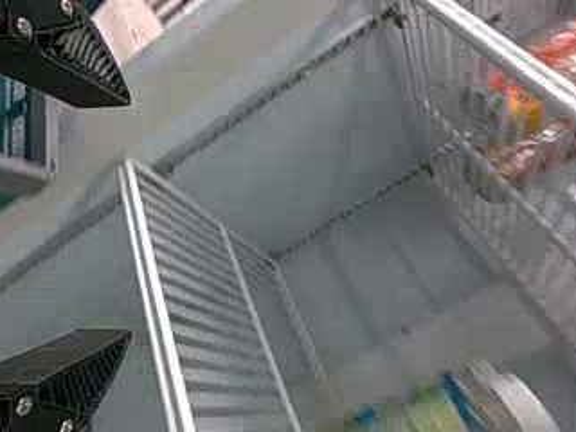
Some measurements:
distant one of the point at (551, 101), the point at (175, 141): point at (175, 141)
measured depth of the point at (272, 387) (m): 0.372
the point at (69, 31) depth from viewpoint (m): 0.120
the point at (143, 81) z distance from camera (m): 0.324
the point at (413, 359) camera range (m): 0.506
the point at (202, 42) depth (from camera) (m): 0.319
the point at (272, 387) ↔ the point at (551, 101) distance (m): 0.316
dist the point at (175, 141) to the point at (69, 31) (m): 0.262
